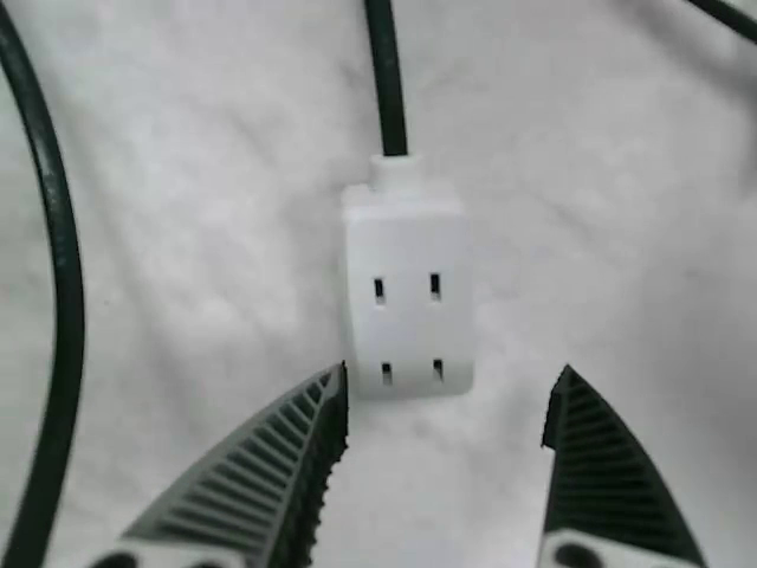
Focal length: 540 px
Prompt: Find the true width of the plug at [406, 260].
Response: 1.0 inches

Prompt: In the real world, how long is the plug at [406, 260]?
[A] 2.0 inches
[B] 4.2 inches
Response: [A] 2.0 inches

